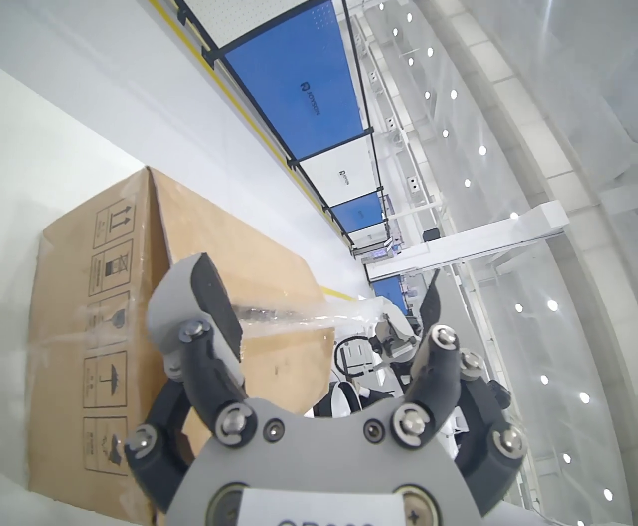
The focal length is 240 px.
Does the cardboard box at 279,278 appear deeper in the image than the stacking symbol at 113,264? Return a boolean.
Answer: True
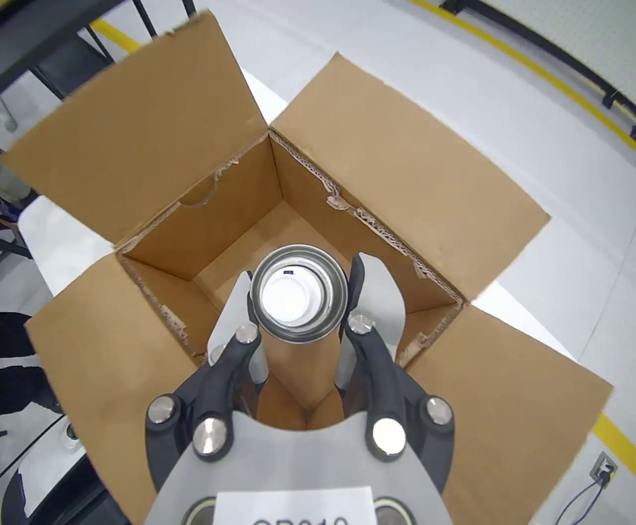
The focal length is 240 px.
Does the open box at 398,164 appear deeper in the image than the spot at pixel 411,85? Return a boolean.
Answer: False
